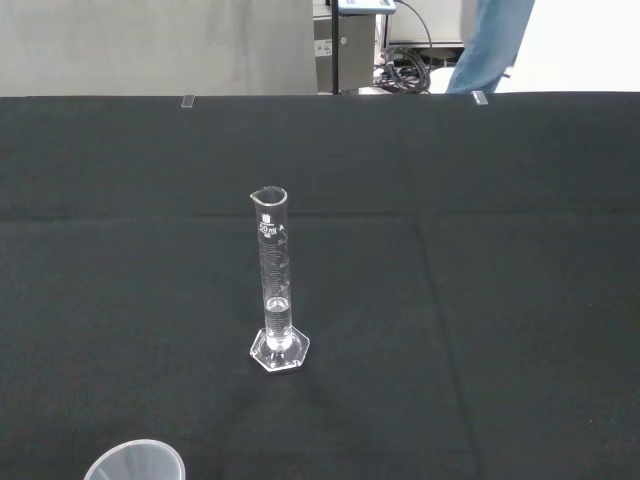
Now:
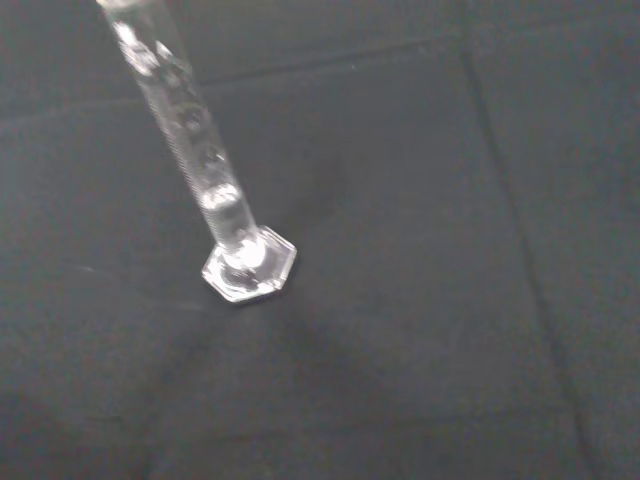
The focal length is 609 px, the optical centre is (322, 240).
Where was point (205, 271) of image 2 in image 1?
[249, 349]
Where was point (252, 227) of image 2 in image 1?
[290, 325]
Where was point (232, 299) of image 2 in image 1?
[270, 370]
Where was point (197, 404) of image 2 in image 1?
[250, 434]
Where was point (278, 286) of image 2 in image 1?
[298, 364]
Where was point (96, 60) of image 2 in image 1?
[153, 184]
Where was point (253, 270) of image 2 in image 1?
[283, 352]
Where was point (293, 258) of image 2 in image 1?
[308, 347]
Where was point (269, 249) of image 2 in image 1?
[294, 340]
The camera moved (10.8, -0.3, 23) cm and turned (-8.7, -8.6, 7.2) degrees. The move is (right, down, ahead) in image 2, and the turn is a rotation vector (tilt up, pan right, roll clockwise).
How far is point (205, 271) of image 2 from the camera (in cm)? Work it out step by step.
Match in image 1: (249, 349)
Lens distortion: small
With the camera's turn undone = (249, 349) rotated by (8.7, 8.6, -7.2) degrees = (349, 258)
Parallax in x = 349 − 205 = 144 px
Pixels from centre = 349 − 322 = 27 px
Depth = (focal length × move right − pixels from centre × move ahead) / parallax = (609 × 10.8 − 27 × 23) / 144 = (6577.2 − 621) / 144 = 5956.2 / 144 = 41.4 cm
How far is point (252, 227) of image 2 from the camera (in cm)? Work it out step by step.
Match in image 1: (290, 325)
Lens distortion: small
With the camera's turn undone = (290, 325) rotated by (8.7, 8.6, -7.2) degrees = (387, 230)
Parallax in x = 387 − 252 = 135 px
Pixels from centre = 387 − 322 = 65 px
Depth = (focal length × move right − pixels from centre × move ahead) / parallax = (609 × 10.8 − 65 × 23) / 135 = (6577.2 − 1495) / 135 = 5082.2 / 135 = 37.6 cm
